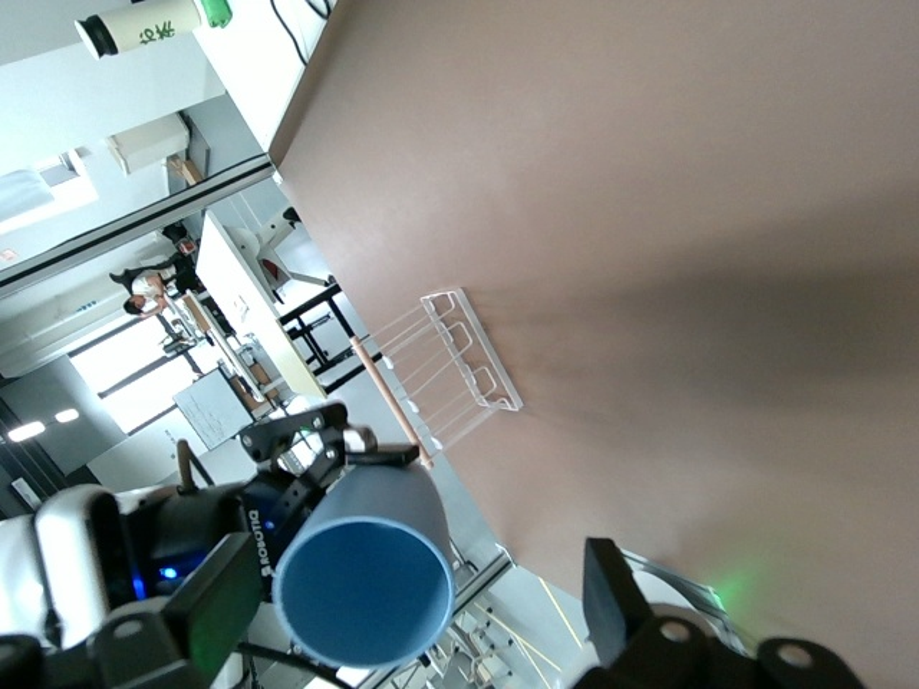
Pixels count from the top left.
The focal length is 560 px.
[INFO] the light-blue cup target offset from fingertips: left 4.7 cm, down 10.3 cm and forward 15.2 cm
